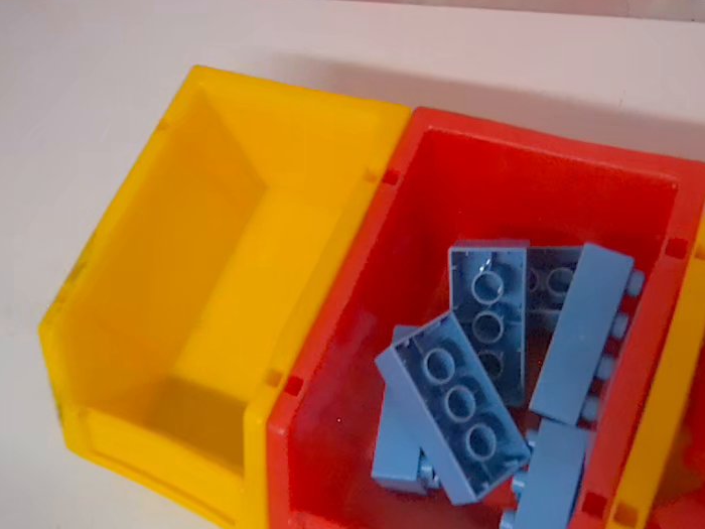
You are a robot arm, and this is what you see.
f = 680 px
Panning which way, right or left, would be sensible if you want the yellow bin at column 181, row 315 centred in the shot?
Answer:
left
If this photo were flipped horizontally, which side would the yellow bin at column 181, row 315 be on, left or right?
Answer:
right
